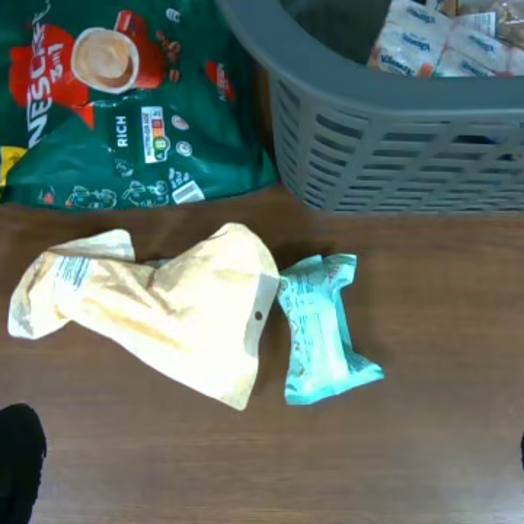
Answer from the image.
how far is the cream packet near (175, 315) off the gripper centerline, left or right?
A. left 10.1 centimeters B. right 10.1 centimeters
A. left 10.1 centimeters

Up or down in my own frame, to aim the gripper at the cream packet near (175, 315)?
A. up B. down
B. down

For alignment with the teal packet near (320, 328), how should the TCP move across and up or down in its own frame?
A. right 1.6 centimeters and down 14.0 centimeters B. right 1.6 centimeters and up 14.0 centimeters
A. right 1.6 centimeters and down 14.0 centimeters

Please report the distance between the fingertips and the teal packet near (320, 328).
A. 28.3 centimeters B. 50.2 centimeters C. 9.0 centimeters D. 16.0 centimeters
A. 28.3 centimeters

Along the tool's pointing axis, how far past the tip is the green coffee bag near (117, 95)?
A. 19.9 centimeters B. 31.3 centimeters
B. 31.3 centimeters

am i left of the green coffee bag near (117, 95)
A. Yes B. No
B. No

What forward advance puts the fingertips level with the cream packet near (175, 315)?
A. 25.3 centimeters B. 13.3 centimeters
A. 25.3 centimeters

